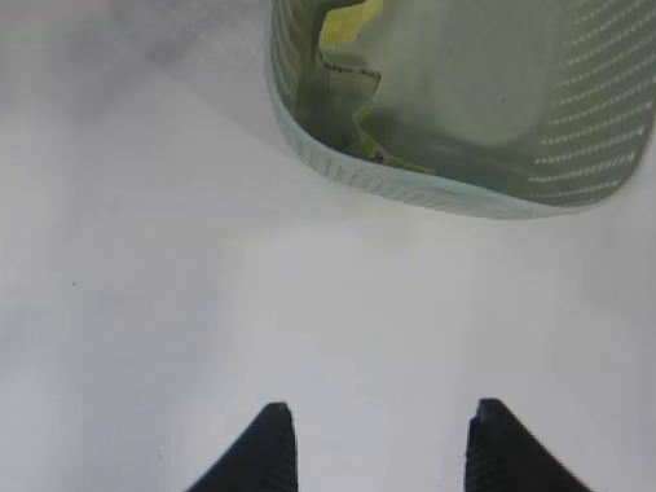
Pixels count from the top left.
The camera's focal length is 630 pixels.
The distance from the fingertips to the yellow waste paper at pixel (344, 33) is 0.243 metres.
